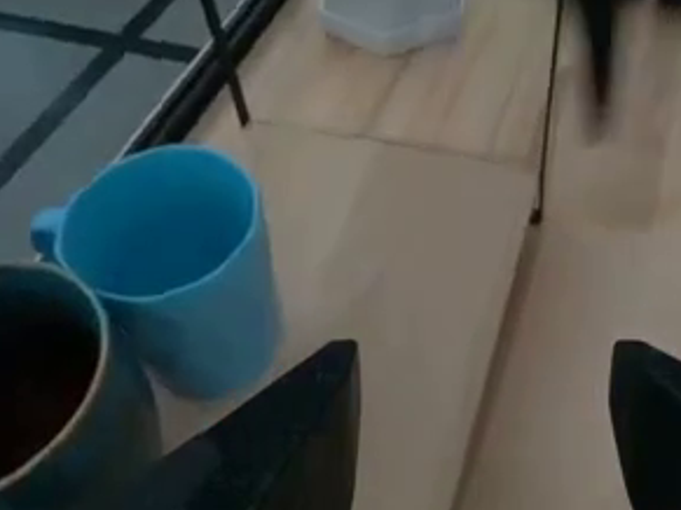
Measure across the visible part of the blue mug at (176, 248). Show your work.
Actual span ≈ 11.8 cm
Edges: (103, 171), (276, 353)
Apparent span = √((276 - 103)² + (353 - 171)²) = 251 px
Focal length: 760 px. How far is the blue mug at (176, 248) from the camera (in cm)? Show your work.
Distance from the camera = focal length · actual span / apparent span = 760 · 11.8 / 251 = 35.7 cm
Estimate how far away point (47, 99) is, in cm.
202.2
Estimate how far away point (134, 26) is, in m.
2.225
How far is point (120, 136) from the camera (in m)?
1.918
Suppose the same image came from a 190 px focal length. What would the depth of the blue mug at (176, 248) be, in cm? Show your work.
Distance from the camera = focal length · actual span / apparent span = 190 · 11.8 / 251 = 8.9 cm
